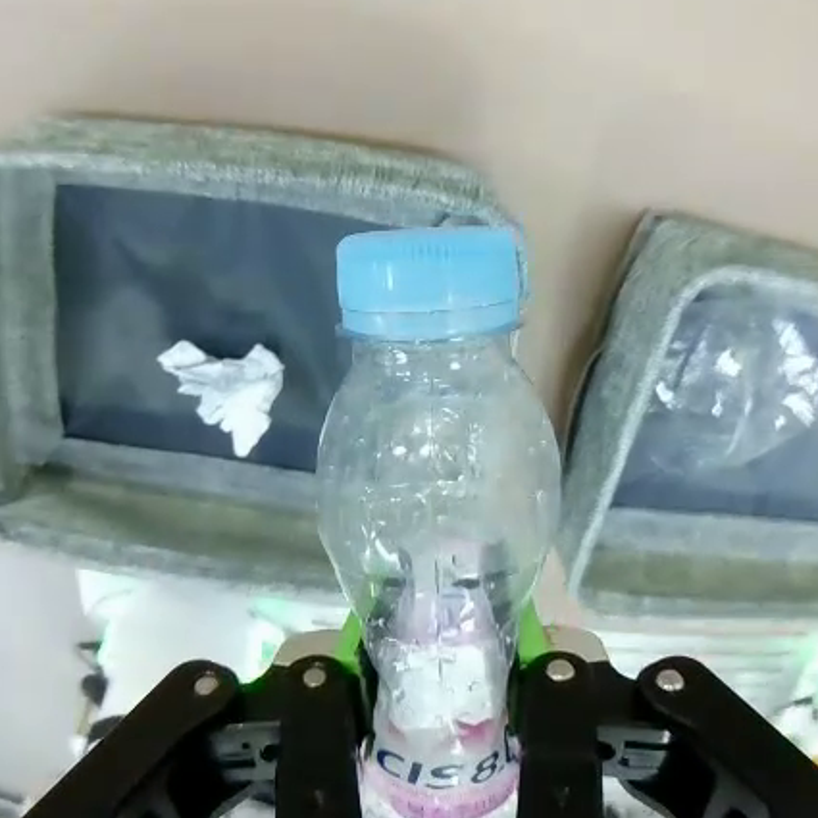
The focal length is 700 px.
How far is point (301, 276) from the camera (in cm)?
36.6
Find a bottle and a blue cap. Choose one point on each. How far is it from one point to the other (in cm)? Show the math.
Bottle: at (437, 472), depth ≈ 10.5 cm
Blue cap: at (437, 283), depth ≈ 10.5 cm
Gap in the image plane ≈ 2.9 cm
Depth gap = 10.5 − 10.5 = 0.0 cm
Total distance = √(gap in the image plane² + depth gap²) = √(2.9² + 0.0²) = 2.9 cm
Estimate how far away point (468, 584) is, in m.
0.106
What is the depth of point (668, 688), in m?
0.103
